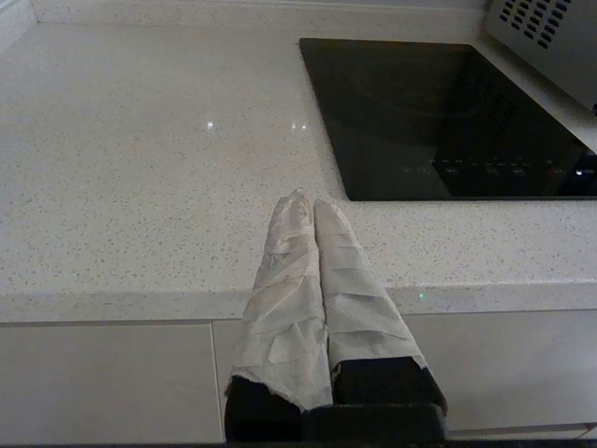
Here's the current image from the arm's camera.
From the lens, the spot at pixel 576,325 is about 0.373 m away.
From the lens, the spot at pixel 21,126 is about 0.446 m away.
From the lens, the spot at pixel 79,348 is about 0.308 m away.
From the lens, the spot at pixel 396,257 is about 0.345 m away.
From the lens, the spot at pixel 449,202 is about 0.411 m away.
